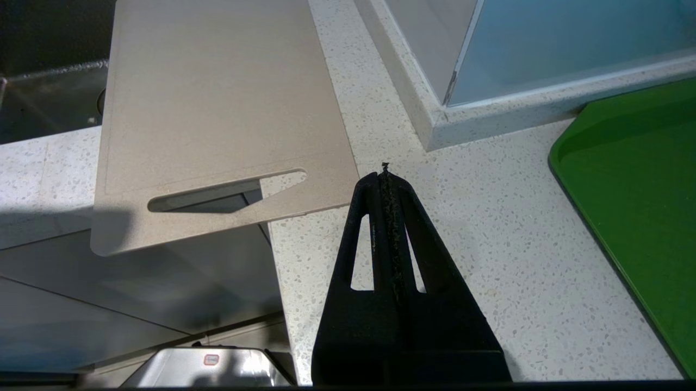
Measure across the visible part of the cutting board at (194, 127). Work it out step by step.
Actual size: about 26.6 cm
Endpoints: (103, 127), (343, 127)
Size in the image = 343 - 103 = 240 px
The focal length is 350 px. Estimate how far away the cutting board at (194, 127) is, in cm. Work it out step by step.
Distance = focal length * actual size / size in the image = 350 * 26.6 / 240 = 38.8 cm
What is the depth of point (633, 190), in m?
0.351
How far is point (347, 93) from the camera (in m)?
0.409
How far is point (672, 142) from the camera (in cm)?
37.9
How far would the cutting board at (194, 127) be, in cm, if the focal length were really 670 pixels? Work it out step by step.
Distance = focal length * actual size / size in the image = 670 * 26.6 / 240 = 74.3 cm
